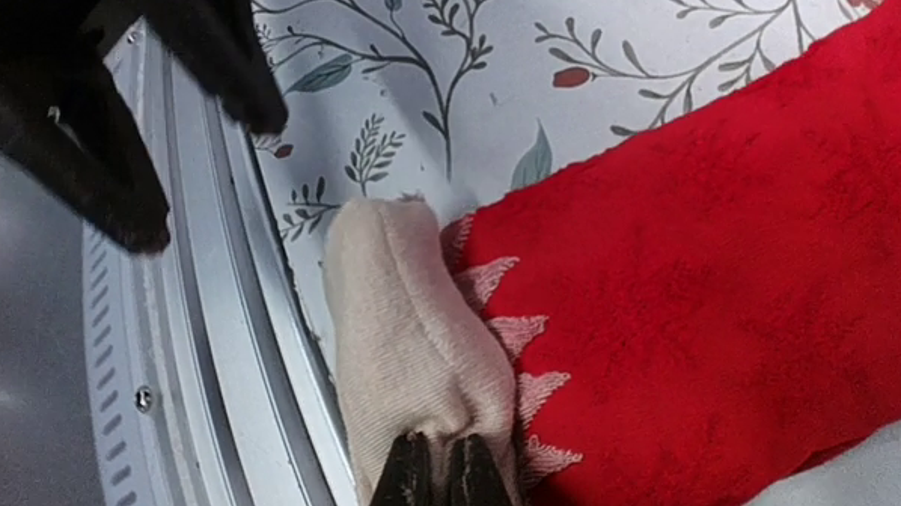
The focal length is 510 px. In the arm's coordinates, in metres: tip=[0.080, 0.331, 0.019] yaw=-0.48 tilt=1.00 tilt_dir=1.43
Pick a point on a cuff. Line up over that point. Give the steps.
Cuff: pixel (403, 332)
Spot straight below the gripper: (441, 454)
Error right in the image ≈ -0.001 m
Error up in the image ≈ 0.023 m
Image right, in the arm's axes = (cos(yaw), sin(yaw)) = (cos(-0.48), sin(-0.48)) = (0.887, -0.462)
Image up, in the arm's axes = (-sin(yaw), cos(yaw)) = (0.462, 0.887)
Move = error right × image right + error up × image up = -0.001 × (0.887, -0.462) + 0.023 × (0.462, 0.887) = (0.010, 0.021) m
Target = tip + move = (0.080, 0.331) + (0.010, 0.021) = (0.090, 0.352) m
Length of the move = √(0.010² + 0.021²) = 0.023 m
Lined up already (within 0.02 m)? 0.023 ≥ 0.02, so no
